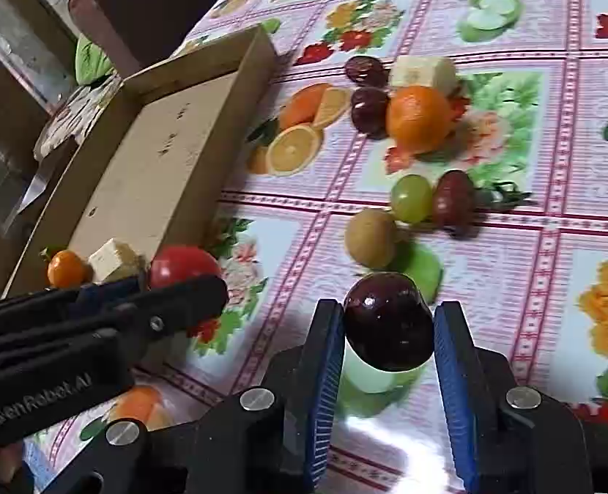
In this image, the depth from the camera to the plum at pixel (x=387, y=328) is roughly 121mm.
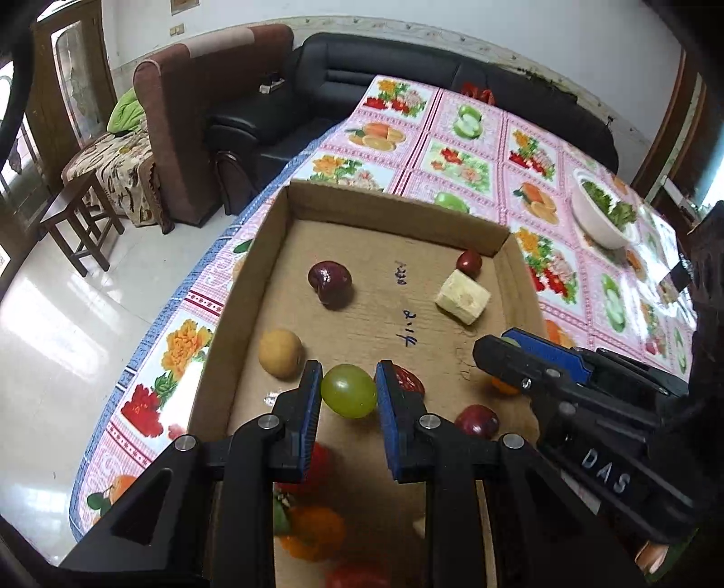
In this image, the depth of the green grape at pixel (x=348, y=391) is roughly 121mm.
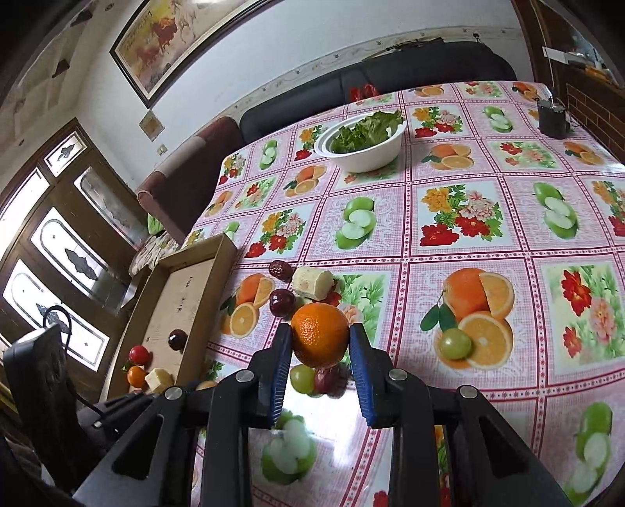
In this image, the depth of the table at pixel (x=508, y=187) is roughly 204mm.
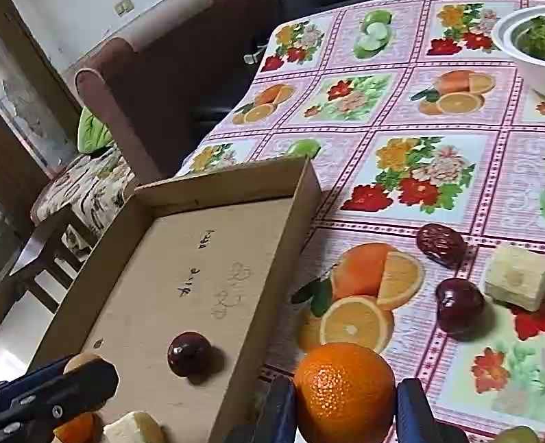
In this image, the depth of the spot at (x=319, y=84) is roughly 502mm.
